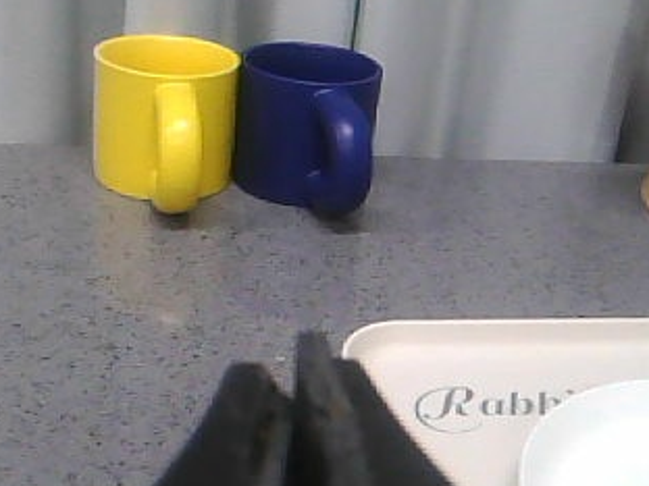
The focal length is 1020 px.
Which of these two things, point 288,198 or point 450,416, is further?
point 288,198

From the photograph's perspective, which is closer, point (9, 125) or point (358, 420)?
point (358, 420)

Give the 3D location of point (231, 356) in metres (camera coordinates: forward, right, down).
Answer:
(0.467, -0.042, 0.052)

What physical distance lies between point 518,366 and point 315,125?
0.191m

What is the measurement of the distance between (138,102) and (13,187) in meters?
0.095

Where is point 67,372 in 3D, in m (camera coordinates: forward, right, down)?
(0.441, -0.111, 0.056)

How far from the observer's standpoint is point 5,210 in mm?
577

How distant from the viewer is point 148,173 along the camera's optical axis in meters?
0.597

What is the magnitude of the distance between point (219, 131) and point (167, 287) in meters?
0.129

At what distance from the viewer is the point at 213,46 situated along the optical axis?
63.9 cm

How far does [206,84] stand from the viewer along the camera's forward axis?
58.2cm

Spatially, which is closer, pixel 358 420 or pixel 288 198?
pixel 358 420

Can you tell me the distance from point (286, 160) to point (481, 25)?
185mm

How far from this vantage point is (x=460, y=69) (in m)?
0.704

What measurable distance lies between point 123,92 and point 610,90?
34.4 cm

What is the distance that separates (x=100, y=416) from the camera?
0.415 metres

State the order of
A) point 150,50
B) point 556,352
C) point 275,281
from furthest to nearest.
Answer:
1. point 150,50
2. point 275,281
3. point 556,352

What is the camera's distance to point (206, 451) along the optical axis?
3.71 inches

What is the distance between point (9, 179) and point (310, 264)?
20.0cm

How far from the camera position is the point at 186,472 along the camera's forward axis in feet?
0.298

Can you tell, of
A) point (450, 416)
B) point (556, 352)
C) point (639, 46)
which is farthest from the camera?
point (639, 46)

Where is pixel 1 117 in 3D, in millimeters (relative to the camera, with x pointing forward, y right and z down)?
(658, -211, -82)

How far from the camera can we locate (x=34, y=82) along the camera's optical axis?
0.655 m
